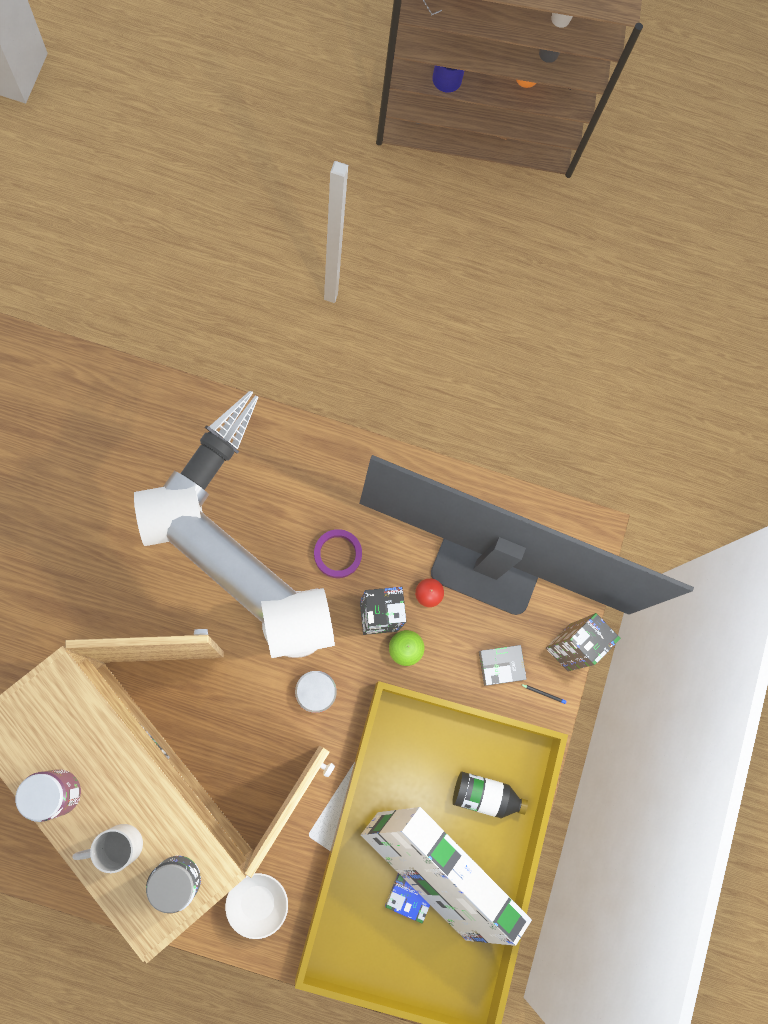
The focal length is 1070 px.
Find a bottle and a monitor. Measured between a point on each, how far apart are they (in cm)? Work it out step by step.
Bottle: at (487, 796), depth ≈ 214.4 cm
Monitor: at (506, 546), depth ≈ 203.7 cm
Difference across the image ≈ 50.3 cm
Depth difference = 214.4 - 203.7 = 10.7 cm
Distance = sqrt(difference across the image^2 + depth difference^2) = sqrt(50.3^2 + 10.7^2) = 51.4 cm
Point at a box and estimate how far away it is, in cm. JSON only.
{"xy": [583, 643], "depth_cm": 207.4}
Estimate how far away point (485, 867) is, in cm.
218.2
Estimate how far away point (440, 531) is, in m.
2.194
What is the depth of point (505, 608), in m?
2.286
